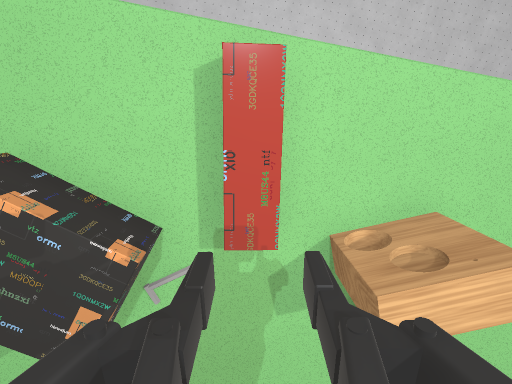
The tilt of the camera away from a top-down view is 15 deg.
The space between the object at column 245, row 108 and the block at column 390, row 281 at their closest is 7 cm.
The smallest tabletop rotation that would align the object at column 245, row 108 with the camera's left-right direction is 89 deg.
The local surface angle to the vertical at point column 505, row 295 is 90 deg.
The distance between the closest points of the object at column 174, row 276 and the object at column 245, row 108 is 6 cm.
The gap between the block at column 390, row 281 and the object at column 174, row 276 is 16 cm.
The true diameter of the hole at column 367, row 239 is 5 cm.
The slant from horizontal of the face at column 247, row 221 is 0 deg.
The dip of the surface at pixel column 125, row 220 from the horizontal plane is 90 deg.
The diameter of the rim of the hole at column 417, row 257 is 5 cm.
